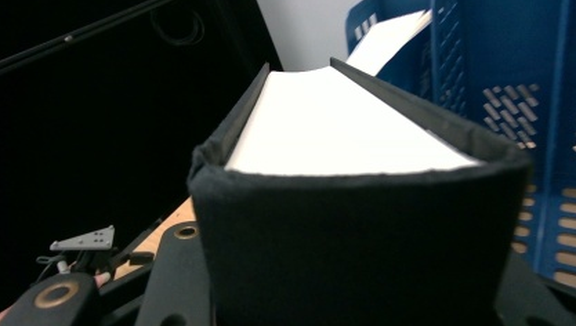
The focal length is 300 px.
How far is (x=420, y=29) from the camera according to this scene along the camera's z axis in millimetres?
263

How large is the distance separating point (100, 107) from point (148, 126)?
9.08 inches

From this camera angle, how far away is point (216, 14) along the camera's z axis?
5.044ft

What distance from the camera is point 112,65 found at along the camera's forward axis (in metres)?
1.322

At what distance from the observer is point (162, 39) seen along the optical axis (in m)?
1.473

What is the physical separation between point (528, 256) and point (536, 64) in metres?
0.197

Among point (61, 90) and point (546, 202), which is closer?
point (546, 202)

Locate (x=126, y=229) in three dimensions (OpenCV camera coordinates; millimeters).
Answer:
(-802, 333, 1480)

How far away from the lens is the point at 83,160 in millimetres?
1289

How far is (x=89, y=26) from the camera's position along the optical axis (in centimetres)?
122.0

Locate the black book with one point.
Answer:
(354, 134)

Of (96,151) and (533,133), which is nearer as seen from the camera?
(533,133)

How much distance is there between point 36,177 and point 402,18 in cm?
142.4

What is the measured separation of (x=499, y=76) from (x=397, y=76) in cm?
15.7

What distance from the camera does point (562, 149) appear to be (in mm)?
336

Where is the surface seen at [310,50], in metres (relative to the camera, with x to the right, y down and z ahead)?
(0.127, -0.645, 1.714)

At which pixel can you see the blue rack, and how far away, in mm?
(492, 64), 321 mm

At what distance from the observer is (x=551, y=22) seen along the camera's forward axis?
10.80 inches
